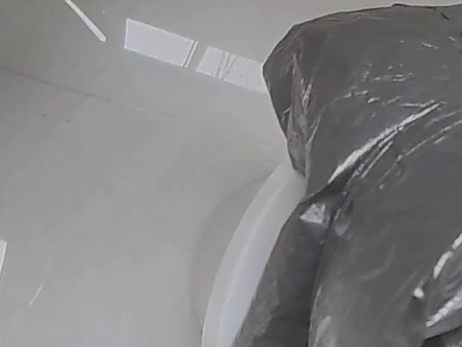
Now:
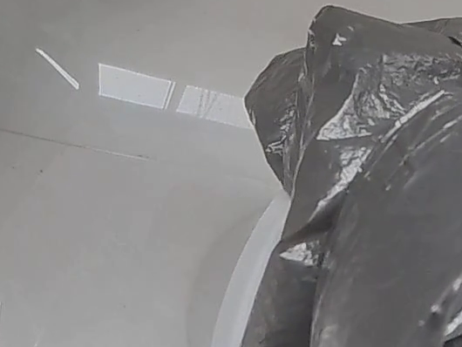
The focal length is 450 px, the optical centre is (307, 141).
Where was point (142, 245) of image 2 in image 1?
[155, 196]
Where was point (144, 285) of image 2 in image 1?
[153, 234]
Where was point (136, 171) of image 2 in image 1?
[156, 127]
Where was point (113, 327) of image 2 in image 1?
[121, 270]
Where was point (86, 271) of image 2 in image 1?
[101, 216]
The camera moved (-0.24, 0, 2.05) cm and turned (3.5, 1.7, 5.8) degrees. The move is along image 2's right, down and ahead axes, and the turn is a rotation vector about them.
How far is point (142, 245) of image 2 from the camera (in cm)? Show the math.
Same point in image 1: (155, 196)
Lens distortion: too large to triangulate
Estimated depth ≈ 33.7 cm
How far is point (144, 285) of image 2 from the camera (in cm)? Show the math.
Same point in image 1: (153, 234)
Lens distortion: too large to triangulate
Estimated depth ≈ 33.0 cm
